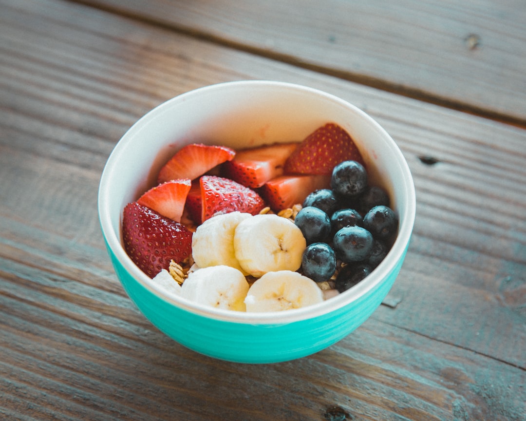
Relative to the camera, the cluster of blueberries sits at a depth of 13.4 in.
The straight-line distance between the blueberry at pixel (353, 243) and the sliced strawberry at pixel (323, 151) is 2.5 in.
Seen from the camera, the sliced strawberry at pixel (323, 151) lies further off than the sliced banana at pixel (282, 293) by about 2.0 in.
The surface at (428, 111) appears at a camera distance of 18.1 in.
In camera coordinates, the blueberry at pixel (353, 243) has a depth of 13.1 in.
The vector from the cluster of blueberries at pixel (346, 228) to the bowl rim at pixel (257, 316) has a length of 2.5 in.
